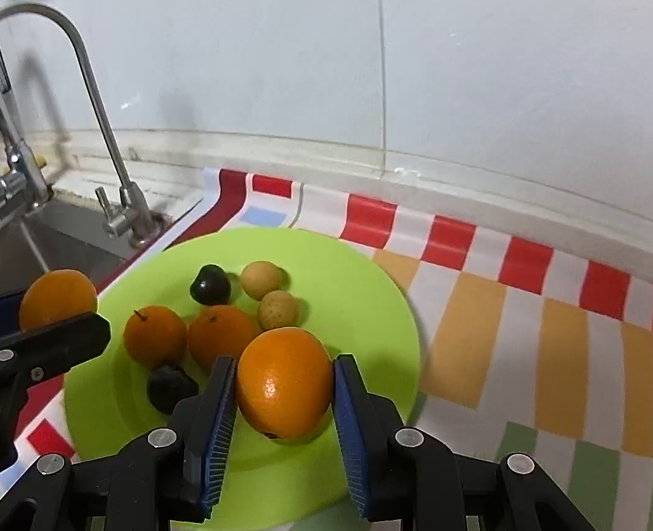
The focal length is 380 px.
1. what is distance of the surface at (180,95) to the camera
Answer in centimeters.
It's roughly 33.9 cm from the lens.
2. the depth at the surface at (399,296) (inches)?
It's 9.1 in away.
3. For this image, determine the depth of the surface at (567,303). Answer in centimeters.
About 24.4 cm.
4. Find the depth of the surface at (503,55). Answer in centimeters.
20.6 cm, roughly.
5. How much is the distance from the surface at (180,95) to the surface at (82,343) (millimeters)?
306 mm or so.
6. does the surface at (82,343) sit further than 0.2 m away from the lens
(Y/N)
N
